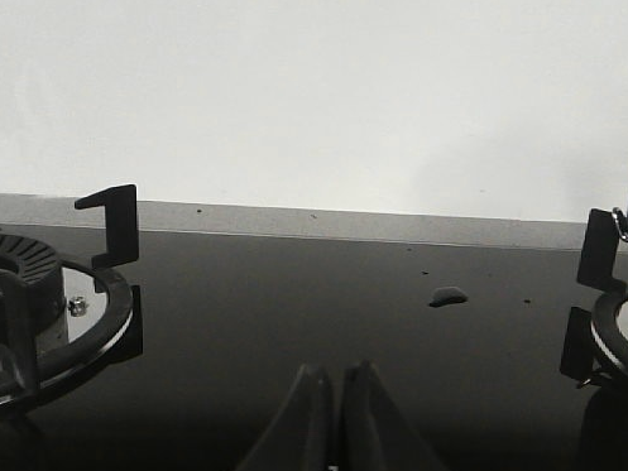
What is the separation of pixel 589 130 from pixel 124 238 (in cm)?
40.6

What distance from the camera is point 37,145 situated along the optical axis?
0.556 metres

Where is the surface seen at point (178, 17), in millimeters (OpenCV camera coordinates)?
(-111, -179, 518)

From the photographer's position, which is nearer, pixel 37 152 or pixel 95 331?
pixel 95 331

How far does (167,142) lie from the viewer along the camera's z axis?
0.554 meters

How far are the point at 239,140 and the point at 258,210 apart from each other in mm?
64

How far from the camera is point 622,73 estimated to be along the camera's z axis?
0.532 metres

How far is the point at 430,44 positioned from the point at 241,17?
0.522ft

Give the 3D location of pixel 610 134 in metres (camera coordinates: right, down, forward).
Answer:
(0.265, -0.090, 0.549)

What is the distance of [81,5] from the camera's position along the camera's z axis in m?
0.515

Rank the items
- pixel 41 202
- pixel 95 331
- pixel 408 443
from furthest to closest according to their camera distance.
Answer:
pixel 41 202 → pixel 95 331 → pixel 408 443

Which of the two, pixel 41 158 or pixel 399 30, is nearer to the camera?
pixel 399 30

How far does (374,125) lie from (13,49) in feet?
1.005

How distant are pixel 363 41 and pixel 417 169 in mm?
123

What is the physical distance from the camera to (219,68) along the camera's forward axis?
20.94 inches

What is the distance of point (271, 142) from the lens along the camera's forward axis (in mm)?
553

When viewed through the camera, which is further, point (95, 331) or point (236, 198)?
point (236, 198)

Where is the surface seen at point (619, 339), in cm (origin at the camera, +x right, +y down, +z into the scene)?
(16.4, 5.6, 33.1)

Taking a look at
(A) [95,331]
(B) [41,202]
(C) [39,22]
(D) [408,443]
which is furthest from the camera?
(B) [41,202]

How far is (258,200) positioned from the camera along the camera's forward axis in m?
0.573

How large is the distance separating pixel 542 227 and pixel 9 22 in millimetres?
484

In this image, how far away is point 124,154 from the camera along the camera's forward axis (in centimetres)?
55.8

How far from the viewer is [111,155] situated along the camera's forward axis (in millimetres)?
559
